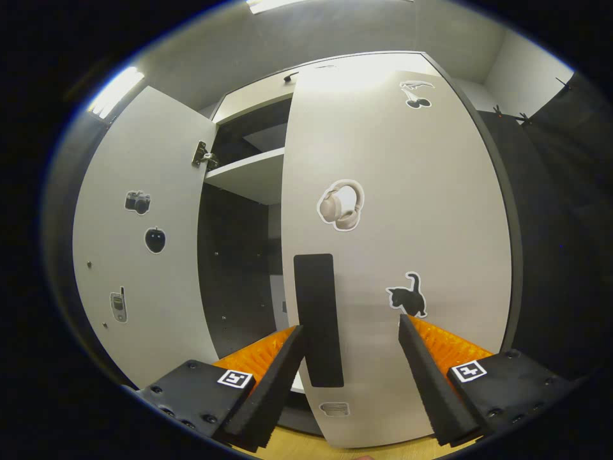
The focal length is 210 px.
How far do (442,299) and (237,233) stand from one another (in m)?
0.471

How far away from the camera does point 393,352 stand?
17.0cm

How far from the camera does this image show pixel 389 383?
0.162 metres

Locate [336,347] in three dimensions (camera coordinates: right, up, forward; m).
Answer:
(0.023, -0.127, 0.163)

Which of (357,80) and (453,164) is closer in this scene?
(453,164)

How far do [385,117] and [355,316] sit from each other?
275mm

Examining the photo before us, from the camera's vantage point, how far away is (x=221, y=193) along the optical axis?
1.492 feet

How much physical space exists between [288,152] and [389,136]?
0.420ft

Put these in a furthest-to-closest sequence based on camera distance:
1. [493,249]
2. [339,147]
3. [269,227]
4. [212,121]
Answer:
[269,227] → [212,121] → [339,147] → [493,249]

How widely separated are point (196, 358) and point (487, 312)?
18.90 inches

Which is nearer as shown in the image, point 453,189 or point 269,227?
point 453,189

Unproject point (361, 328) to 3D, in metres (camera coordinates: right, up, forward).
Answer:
(0.054, -0.118, 0.186)

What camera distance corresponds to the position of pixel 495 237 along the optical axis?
0.496 ft

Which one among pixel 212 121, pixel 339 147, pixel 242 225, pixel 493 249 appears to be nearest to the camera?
pixel 493 249

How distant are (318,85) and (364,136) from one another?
164 millimetres

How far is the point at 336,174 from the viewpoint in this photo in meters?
0.221

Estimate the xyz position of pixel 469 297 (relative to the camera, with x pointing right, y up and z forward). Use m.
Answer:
(0.168, -0.082, 0.153)

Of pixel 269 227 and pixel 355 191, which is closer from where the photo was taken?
pixel 355 191

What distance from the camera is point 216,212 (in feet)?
1.432

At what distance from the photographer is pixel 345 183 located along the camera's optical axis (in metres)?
0.216

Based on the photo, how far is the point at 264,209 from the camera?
0.631 meters

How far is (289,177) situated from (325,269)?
131 mm

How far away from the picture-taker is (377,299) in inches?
7.35
